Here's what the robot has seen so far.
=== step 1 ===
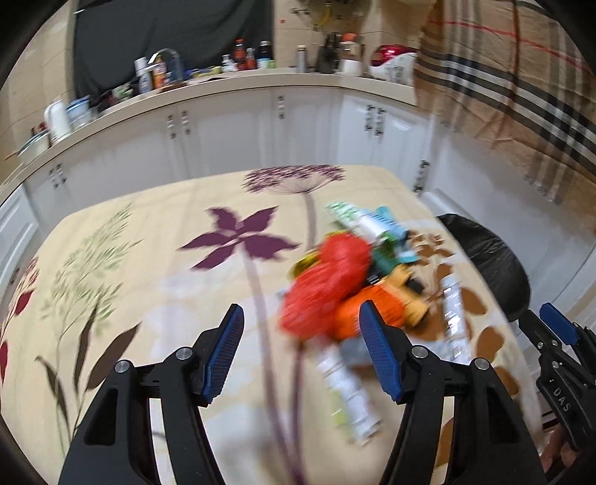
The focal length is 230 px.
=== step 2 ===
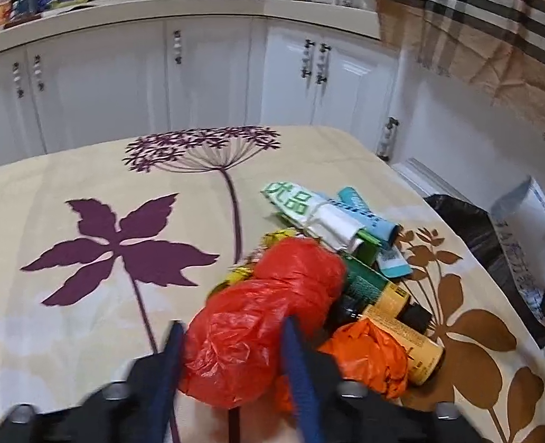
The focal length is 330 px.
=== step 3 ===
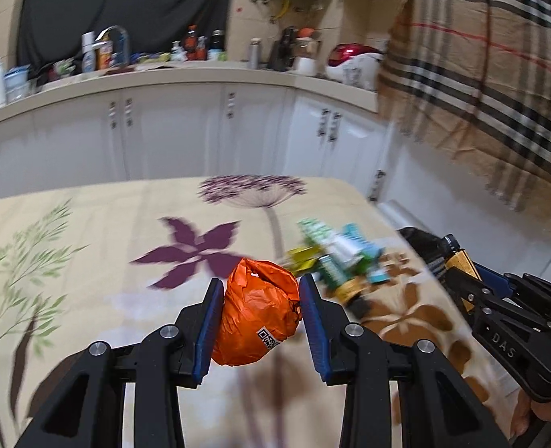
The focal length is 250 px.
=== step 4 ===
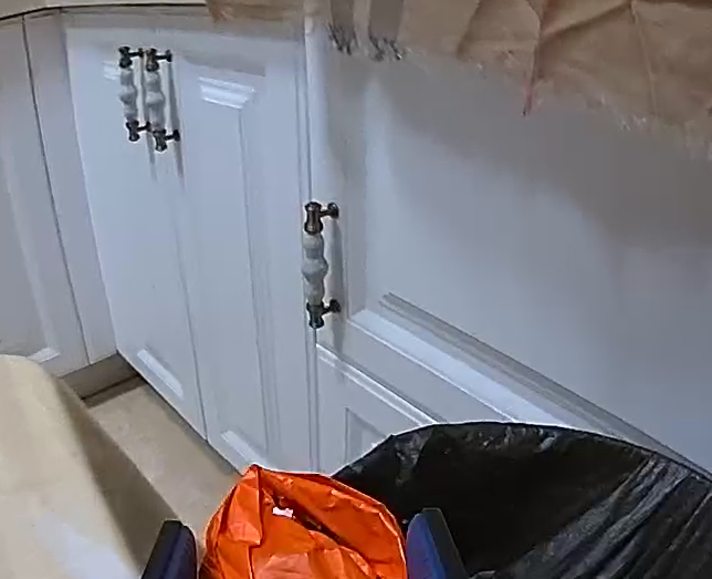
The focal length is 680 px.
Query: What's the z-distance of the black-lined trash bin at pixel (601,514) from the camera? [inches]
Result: 13.0 in
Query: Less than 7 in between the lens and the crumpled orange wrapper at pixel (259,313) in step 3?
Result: yep
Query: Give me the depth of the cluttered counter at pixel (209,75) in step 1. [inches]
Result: 41.5 in
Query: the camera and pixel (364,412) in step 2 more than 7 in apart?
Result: nope
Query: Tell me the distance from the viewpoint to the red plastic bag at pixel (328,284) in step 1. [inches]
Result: 6.1 in
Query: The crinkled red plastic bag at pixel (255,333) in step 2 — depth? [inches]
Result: 4.3 in
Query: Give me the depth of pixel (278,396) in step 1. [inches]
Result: 5.5 in
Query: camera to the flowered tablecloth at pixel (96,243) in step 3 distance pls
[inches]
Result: 9.1 in
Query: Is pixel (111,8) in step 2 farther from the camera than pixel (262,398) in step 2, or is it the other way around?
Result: pixel (111,8) in step 2
